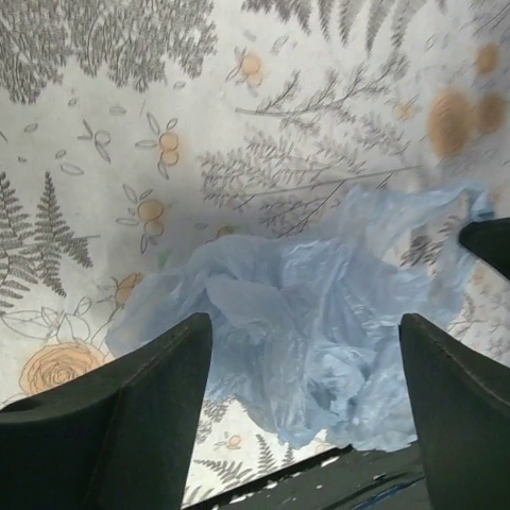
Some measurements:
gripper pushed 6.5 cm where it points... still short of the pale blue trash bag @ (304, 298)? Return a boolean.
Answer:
false
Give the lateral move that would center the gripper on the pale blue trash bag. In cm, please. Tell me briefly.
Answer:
Roughly 0.2 cm to the left.
